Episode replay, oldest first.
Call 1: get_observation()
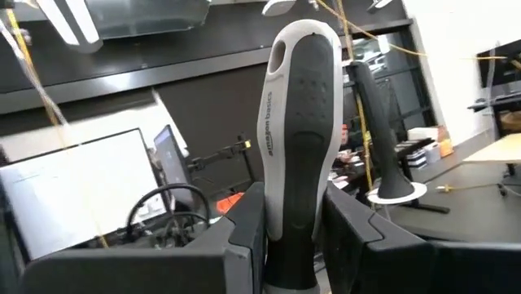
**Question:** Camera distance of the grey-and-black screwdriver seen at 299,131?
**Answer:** It's 0.08 m away.

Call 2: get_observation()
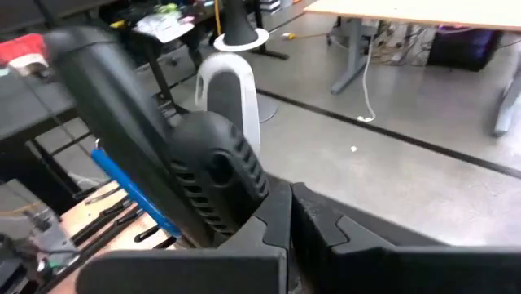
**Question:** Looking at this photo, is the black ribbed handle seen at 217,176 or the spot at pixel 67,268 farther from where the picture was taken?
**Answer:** It would be the spot at pixel 67,268.

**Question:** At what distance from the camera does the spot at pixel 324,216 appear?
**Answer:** 0.07 m or so.

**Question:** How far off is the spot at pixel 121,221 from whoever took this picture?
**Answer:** About 0.65 m from the camera.

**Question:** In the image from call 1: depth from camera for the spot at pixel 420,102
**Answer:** Estimated at 5.00 m.

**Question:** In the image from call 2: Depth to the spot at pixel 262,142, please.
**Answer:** I'd estimate 2.05 m.

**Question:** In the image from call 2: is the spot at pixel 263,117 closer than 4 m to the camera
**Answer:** yes

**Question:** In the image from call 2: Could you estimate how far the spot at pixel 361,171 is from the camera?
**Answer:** It's 1.72 m away.

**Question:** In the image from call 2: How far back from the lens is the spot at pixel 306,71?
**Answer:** It's 2.79 m away.

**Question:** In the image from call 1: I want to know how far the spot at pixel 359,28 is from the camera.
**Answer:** Roughly 4.21 m from the viewpoint.

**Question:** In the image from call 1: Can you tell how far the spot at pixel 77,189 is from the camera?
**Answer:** Roughly 2.39 m.

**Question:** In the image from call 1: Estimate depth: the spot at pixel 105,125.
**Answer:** The camera is 2.88 m from the spot at pixel 105,125.

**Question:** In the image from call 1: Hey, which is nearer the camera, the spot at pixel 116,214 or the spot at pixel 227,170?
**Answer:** The spot at pixel 116,214, I think.

